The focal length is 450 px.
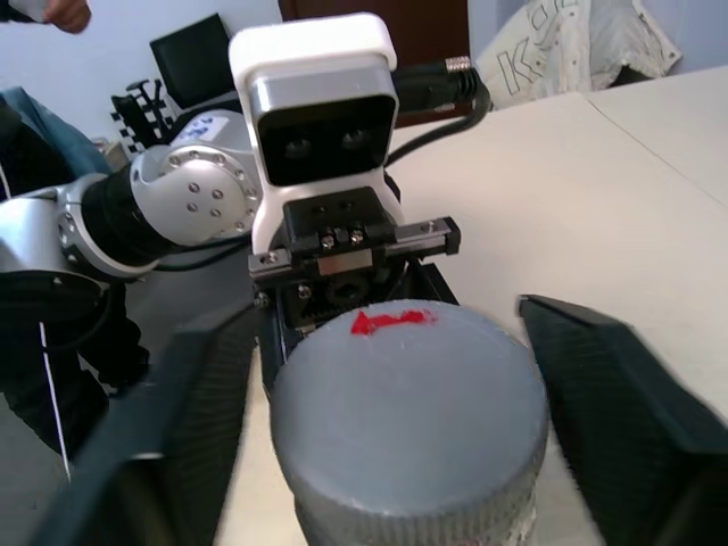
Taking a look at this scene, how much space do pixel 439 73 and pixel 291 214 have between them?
0.066 meters

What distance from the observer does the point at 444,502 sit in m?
0.062

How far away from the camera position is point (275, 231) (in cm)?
17.2

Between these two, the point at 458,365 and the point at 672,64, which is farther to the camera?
the point at 672,64

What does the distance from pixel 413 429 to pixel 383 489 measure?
0.035 ft

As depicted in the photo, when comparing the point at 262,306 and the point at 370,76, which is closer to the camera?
the point at 370,76

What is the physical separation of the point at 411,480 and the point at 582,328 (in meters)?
0.040

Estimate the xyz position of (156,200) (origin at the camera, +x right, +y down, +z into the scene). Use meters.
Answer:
(-0.104, -0.037, 0.228)

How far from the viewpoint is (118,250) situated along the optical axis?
0.254 metres

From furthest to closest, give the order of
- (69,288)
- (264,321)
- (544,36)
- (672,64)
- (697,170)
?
(544,36) > (672,64) > (697,170) > (69,288) > (264,321)

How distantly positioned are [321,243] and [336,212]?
16 millimetres

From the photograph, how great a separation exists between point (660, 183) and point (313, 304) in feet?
1.285

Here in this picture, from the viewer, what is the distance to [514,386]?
0.246ft

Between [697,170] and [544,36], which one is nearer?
[697,170]

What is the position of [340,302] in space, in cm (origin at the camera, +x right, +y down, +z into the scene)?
(-0.7, 1.0, 15.5)

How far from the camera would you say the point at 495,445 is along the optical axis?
0.067m

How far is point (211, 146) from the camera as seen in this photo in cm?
21.8

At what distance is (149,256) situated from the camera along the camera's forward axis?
261 mm

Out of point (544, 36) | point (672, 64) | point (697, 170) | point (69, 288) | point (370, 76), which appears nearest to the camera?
point (370, 76)

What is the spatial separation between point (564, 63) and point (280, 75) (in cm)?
124.1

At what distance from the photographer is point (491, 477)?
0.064 meters

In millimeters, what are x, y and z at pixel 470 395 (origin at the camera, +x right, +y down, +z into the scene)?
(18, 20, 75)

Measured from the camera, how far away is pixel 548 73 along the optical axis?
4.000 feet
